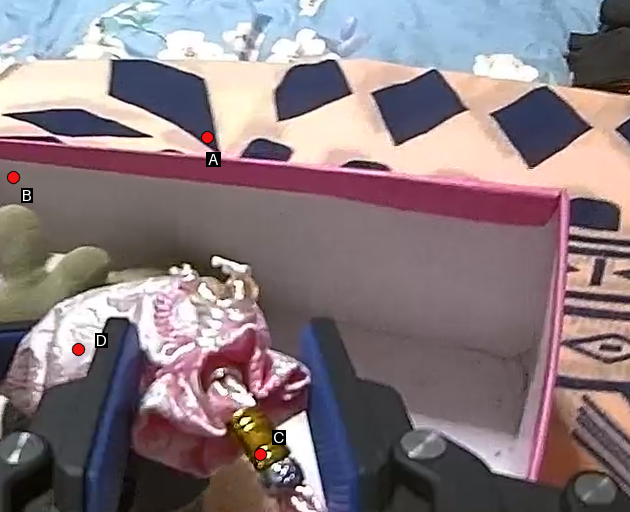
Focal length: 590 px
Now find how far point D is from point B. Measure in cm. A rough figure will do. 18 cm or so.
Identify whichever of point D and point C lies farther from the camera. Point D sits farther back.
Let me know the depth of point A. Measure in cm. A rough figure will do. The depth is 39 cm.
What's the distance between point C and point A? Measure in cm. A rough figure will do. Around 32 cm, point to point.
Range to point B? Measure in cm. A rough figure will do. About 27 cm from the camera.
